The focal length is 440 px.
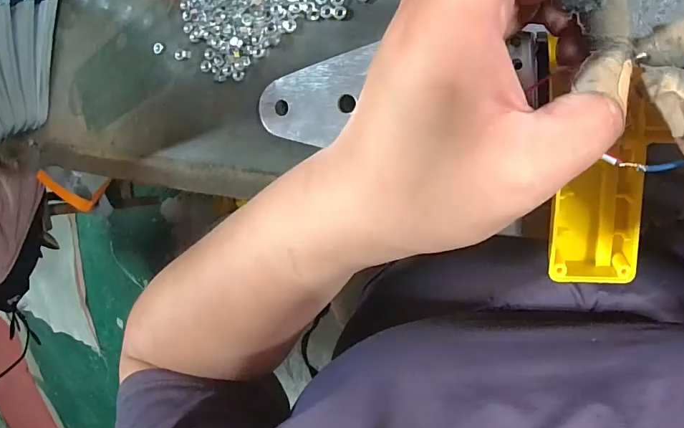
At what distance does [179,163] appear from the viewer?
258 millimetres

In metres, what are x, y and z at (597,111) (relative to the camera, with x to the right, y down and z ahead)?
(0.069, -0.028, 0.104)

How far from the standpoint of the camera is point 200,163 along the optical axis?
25.4 centimetres

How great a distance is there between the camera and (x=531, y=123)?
0.358ft

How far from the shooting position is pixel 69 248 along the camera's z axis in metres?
1.457

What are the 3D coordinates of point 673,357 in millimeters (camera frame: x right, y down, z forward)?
(143, 71, 150)

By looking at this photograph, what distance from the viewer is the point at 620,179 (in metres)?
0.179

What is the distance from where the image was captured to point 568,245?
200mm

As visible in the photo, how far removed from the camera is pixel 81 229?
4.665ft

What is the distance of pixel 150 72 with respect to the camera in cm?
24.5

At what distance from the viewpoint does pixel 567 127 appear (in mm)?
107
